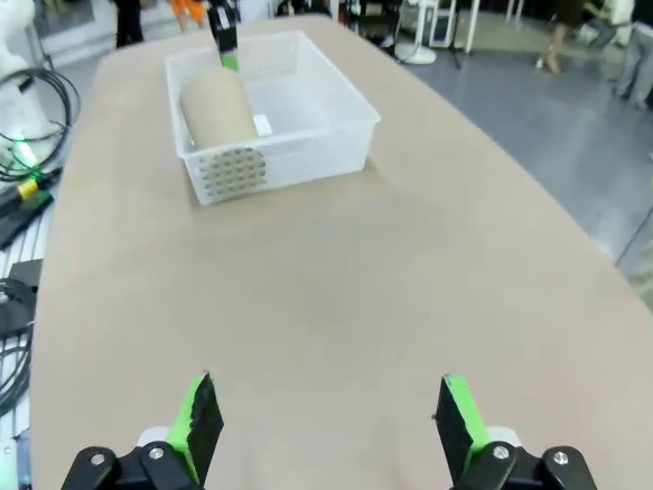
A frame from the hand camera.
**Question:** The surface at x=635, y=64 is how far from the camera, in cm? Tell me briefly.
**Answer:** The range from the camera to the surface at x=635, y=64 is 286 cm.

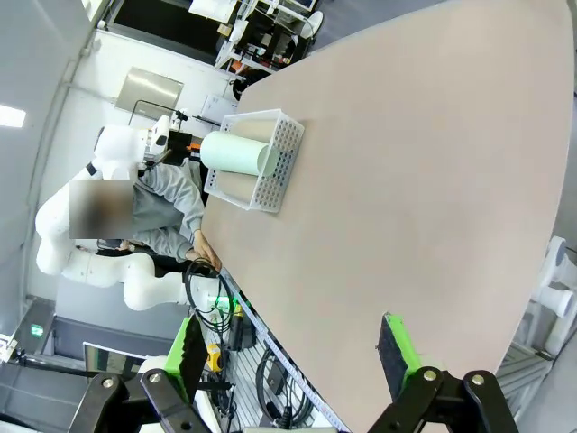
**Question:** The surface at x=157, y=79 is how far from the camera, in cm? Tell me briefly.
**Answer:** The range from the camera to the surface at x=157, y=79 is 389 cm.

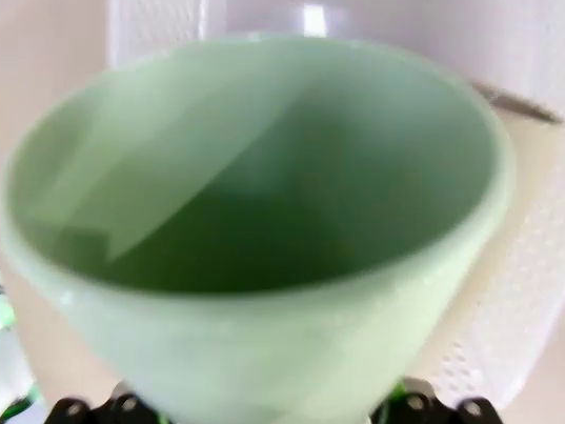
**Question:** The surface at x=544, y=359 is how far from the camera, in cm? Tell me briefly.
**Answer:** The range from the camera to the surface at x=544, y=359 is 26 cm.

